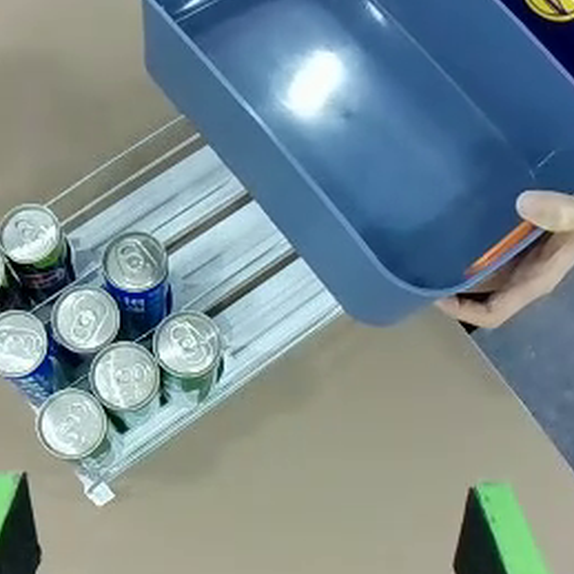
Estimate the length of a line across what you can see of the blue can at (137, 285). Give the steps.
Actual span ≈ 4.8 cm
Edges: (107, 288), (169, 282)
Apparent span = √((169 − 107)² + (288 − 282)²) = 62 px
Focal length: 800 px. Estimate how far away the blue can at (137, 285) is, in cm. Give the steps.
Depth = focal length × actual span ÷ apparent span = 800 × 4.8 ÷ 62 = 61.9 cm
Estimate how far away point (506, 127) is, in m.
0.540
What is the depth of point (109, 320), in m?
0.594
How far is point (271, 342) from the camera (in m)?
0.738
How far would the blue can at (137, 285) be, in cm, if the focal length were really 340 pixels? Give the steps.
Depth = focal length × actual span ÷ apparent span = 340 × 4.8 ÷ 62 = 26.3 cm
